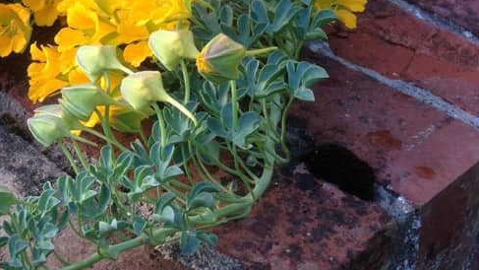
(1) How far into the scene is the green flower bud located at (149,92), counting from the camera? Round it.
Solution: That's 43cm.
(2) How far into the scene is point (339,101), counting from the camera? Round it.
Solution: That's 51cm.
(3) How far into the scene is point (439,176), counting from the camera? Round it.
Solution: That's 48cm.
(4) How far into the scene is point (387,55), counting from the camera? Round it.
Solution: That's 55cm.
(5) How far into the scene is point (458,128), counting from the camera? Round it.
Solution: That's 50cm.
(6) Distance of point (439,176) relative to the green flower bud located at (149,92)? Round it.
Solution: Looks like 14cm.
